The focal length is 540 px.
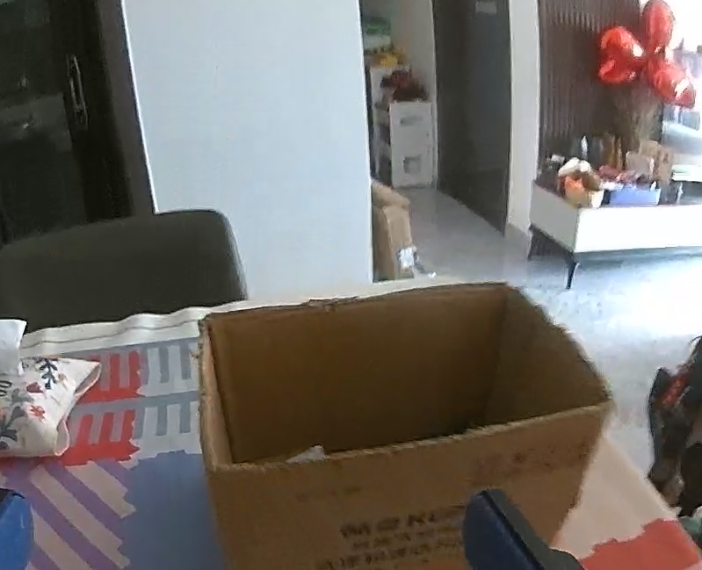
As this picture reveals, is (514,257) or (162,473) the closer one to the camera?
(162,473)

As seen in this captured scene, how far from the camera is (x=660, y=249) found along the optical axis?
2.446 metres

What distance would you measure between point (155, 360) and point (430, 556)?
0.390m

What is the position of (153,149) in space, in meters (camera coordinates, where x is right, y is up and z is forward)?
(-0.499, 0.362, 1.309)

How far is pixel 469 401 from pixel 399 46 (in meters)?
3.913

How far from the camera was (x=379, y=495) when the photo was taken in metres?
0.266

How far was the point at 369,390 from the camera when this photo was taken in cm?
41.8

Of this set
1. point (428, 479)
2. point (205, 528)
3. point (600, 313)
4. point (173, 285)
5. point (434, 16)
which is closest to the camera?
point (428, 479)

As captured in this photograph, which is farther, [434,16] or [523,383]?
[434,16]

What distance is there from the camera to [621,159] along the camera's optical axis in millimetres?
2426

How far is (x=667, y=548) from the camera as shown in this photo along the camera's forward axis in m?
0.341

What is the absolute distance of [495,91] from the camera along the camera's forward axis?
289.3cm

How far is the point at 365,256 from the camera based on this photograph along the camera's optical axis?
1.619 m

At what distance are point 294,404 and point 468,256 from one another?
7.873ft

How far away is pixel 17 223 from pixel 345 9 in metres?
1.123

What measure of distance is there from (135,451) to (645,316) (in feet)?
7.484

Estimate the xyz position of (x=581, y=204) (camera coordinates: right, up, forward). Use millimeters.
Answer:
(1005, 361, 2180)

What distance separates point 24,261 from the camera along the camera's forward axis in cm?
67.6

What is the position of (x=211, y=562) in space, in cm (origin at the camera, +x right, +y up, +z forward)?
(-9.6, -20.1, 34.5)

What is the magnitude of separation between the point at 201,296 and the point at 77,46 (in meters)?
0.960

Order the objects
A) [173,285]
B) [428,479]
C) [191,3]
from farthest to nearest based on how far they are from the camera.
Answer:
[191,3]
[173,285]
[428,479]

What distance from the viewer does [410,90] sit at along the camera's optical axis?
3.684 meters

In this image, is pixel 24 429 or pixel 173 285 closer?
pixel 24 429
